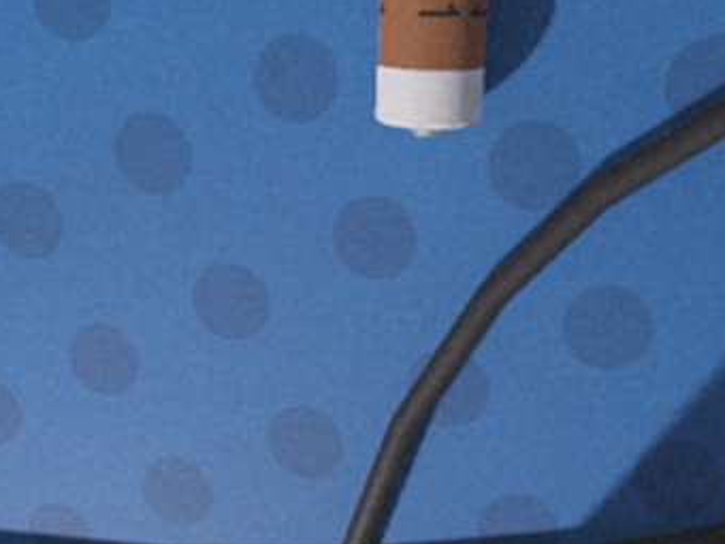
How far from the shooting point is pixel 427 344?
0.407ft

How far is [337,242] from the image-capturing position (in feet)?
0.404

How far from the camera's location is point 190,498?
0.137 meters

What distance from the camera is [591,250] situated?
0.383 feet
